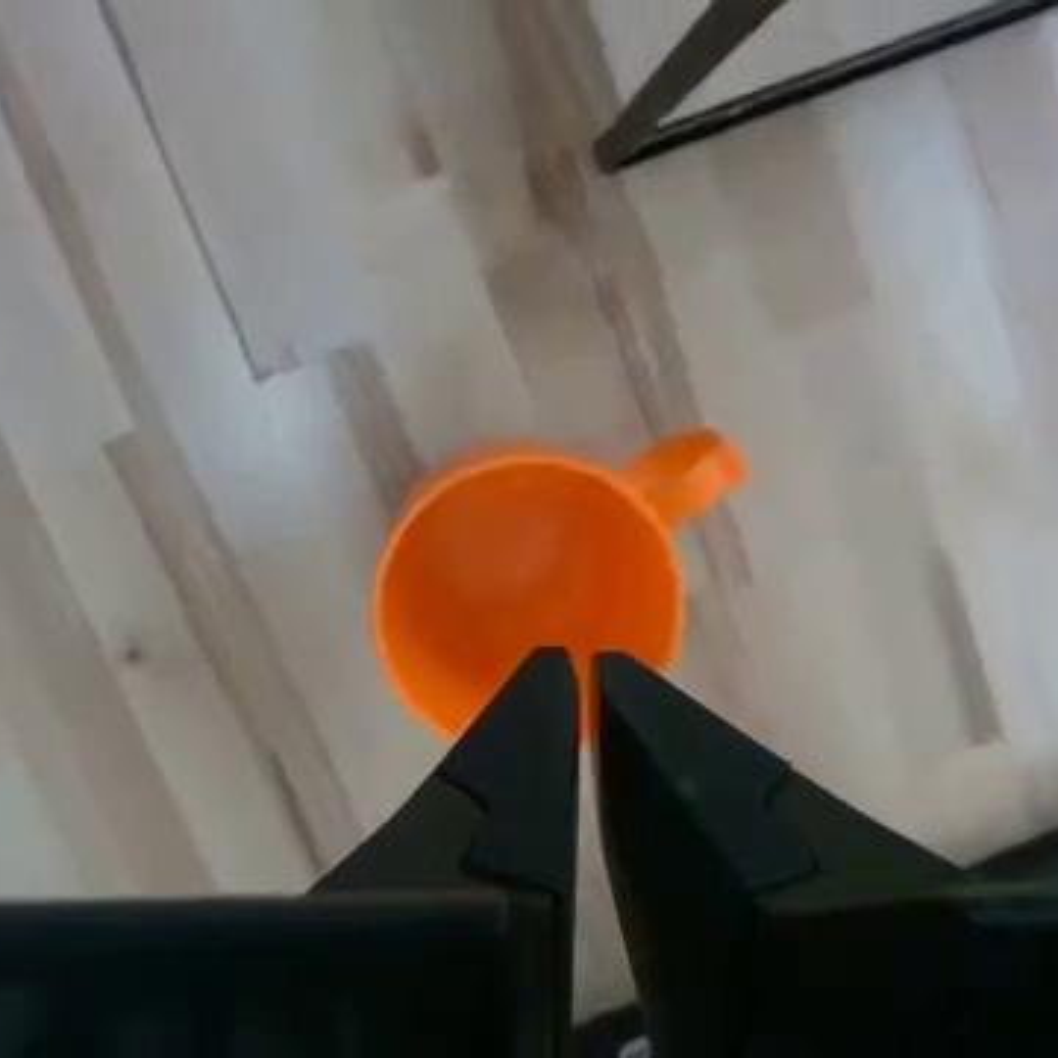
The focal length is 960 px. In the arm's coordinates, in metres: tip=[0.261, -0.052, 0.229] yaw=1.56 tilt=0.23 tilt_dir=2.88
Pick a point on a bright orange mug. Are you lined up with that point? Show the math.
Bright orange mug: at (527, 559)
Going straight down, the gripper lands at: (505, 488)
Offset right in the image ≈ 0.008 m
Offset up in the image ≈ -0.026 m
Image right, in the arm's axes = (cos(yaw), sin(yaw)) = (cos(1.56), sin(1.56)) = (0.011, 1.000)
Image up, in the arm's axes = (-sin(yaw), cos(yaw)) = (-1.000, 0.011)
Move = offset right · image right + offset up · image up = 0.008 · (0.011, 1.000) + (-0.026) · (-1.000, 0.011) = (0.026, 0.008) m
New position = tip + move = (0.261, -0.052) + (0.026, 0.008) = (0.287, -0.044) m
Distance to move = √(0.026² + 0.008²) = 0.027 m
Lined up (within 0.02 m)? 0.027 ≥ 0.02, so no
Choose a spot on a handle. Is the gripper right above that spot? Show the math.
Handle: at (689, 468)
Going straight down, the gripper lands at: (505, 488)
Offset right in the image ≈ 0.050 m
Offset up in the image ≈ 0.012 m
Image right, in the arm's axes = (cos(yaw), sin(yaw)) = (cos(1.56), sin(1.56)) = (0.011, 1.000)
Image up, in the arm's axes = (-sin(yaw), cos(yaw)) = (-1.000, 0.011)
Move = offset right · image right + offset up · image up = 0.050 · (0.011, 1.000) + 0.012 · (-1.000, 0.011) = (-0.011, 0.050) m
New position = tip + move = (0.261, -0.052) + (-0.011, 0.050) = (0.250, -0.002) m
Distance to move = √((-0.011)² + 0.050²) = 0.051 m
Lined up (within 0.02 m)? 0.051 ≥ 0.02, so no
